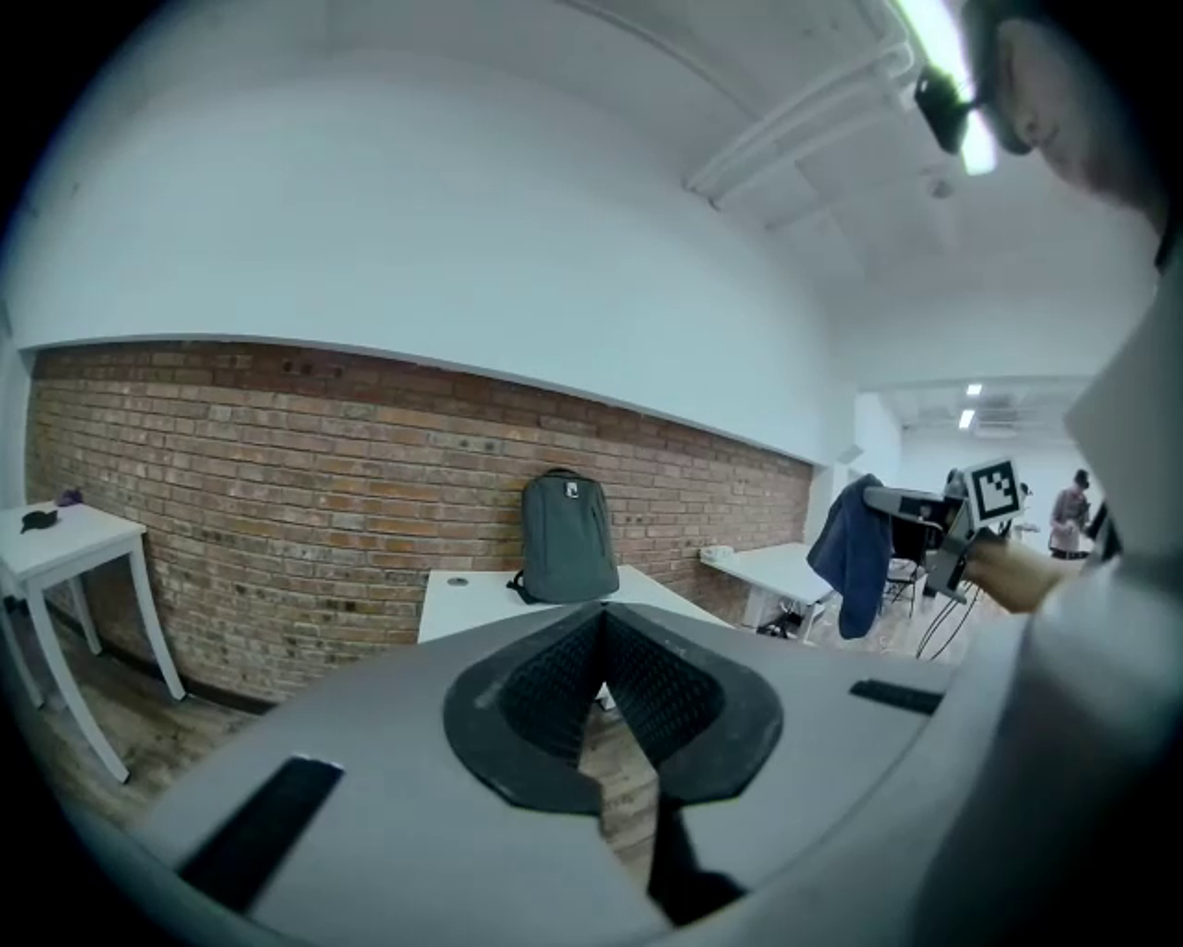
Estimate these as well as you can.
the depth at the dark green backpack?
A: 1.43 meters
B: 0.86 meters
B
